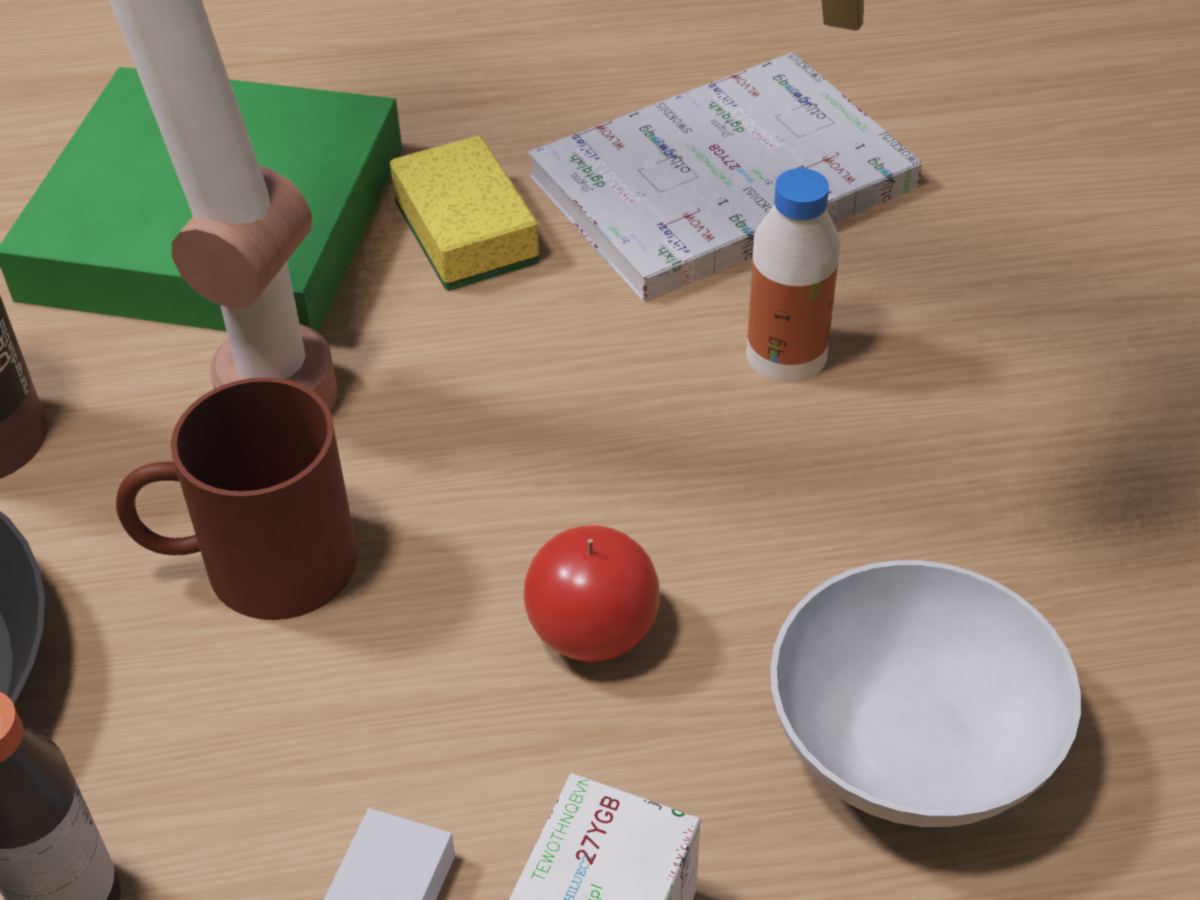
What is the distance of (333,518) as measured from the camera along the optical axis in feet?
2.94

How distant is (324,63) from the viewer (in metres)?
1.27

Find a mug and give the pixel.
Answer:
(261, 531)

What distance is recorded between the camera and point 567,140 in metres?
1.17

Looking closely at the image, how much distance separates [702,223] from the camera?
1.10 meters

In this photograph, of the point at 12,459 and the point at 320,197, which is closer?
the point at 12,459

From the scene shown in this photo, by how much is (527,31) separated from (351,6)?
5.57 inches

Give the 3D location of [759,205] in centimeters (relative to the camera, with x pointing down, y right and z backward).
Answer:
(-16.0, 10.4, -111.6)

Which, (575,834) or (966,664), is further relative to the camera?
(966,664)

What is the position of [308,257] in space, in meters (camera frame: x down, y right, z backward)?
(-0.119, -0.180, -1.054)

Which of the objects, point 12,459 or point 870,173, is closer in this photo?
point 12,459

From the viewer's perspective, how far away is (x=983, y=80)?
4.069 feet

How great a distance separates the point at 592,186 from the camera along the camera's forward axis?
113.2 centimetres

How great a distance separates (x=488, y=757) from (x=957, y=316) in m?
0.42

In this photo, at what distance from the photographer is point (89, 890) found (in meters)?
0.78

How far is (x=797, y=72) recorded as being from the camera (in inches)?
47.81

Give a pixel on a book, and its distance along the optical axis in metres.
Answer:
(715, 171), 1.141 metres

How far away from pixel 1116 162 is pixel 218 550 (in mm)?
672

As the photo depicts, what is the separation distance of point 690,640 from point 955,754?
0.15 metres
